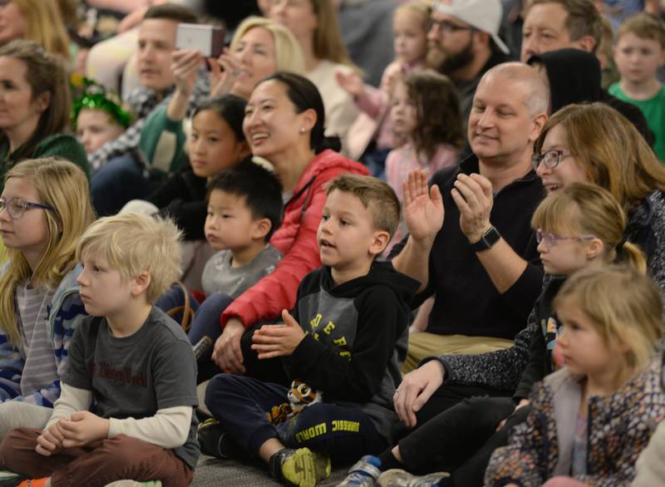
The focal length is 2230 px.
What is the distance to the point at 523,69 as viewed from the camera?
695 centimetres

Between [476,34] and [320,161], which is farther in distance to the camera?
[476,34]

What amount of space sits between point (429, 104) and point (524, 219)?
300 centimetres

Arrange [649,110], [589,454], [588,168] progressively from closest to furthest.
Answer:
[589,454], [588,168], [649,110]

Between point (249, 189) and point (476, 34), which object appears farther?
point (476, 34)

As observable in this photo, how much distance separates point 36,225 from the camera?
22.3 ft

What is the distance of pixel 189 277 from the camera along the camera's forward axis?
348 inches

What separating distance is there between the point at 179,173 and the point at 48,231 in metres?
2.35

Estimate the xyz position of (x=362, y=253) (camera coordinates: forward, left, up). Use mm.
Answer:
(6489, -86, -30)

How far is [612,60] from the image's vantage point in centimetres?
1076

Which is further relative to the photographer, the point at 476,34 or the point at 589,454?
the point at 476,34

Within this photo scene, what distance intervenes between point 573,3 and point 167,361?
3.47m

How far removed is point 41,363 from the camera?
6.71 meters

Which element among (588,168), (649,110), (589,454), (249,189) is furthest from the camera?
(649,110)

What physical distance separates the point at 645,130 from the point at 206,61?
8.94 feet

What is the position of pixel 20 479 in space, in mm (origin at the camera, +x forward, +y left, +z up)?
(6072, 851, -642)

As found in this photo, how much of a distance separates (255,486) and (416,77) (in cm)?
382

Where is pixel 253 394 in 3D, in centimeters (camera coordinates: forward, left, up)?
(669, 24, -45)

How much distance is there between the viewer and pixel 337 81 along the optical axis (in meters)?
10.9

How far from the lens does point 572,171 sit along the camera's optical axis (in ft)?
20.0

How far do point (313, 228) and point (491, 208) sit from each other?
1099mm

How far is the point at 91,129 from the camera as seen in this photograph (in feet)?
34.8

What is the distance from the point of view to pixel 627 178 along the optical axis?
608cm
